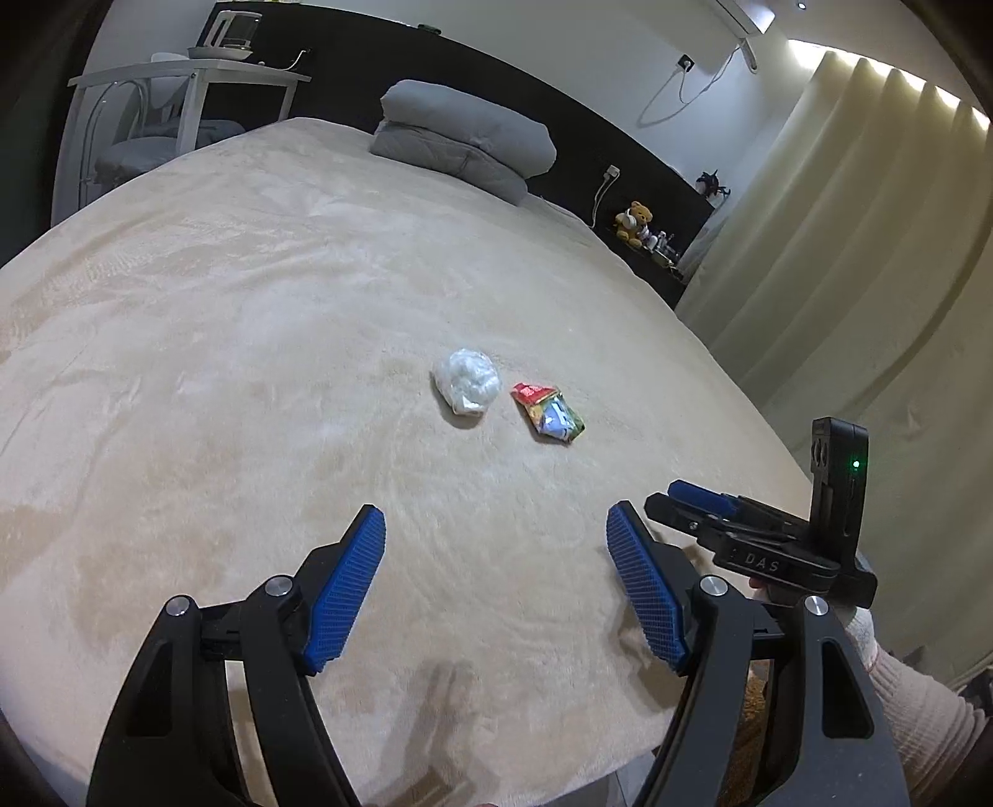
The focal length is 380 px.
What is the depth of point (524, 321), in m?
0.480
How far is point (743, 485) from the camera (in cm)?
48.2
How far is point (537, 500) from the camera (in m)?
0.279
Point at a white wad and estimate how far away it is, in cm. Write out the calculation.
Position in the image: (467, 388)
Opposite edges: (449, 353), (487, 410)
Span in the image = sqrt((487 - 449)^2 + (410 - 353)^2) = 69 px
Physical span ≈ 5.6 cm
Depth = focal length * physical span / span in the image = 380 * 5.6 / 69 = 30.8 cm
